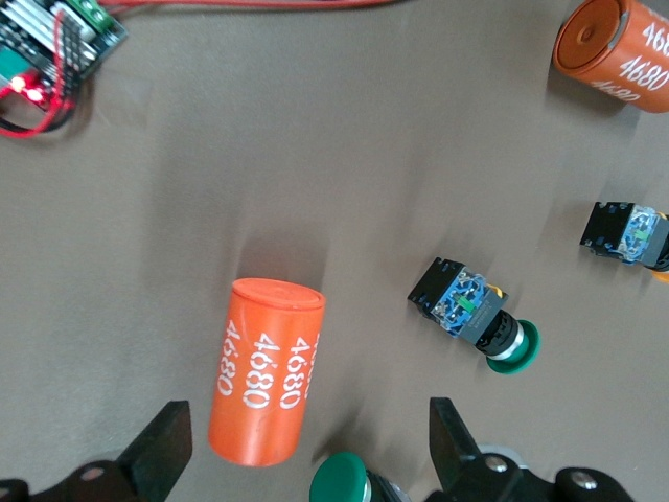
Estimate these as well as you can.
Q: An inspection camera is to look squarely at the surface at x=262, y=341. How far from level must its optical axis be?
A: 76 degrees
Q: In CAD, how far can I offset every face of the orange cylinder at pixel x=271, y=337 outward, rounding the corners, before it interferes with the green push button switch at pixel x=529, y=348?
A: 12.4 centimeters
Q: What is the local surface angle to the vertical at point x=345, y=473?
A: 12 degrees
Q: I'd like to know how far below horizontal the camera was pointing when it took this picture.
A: 70 degrees
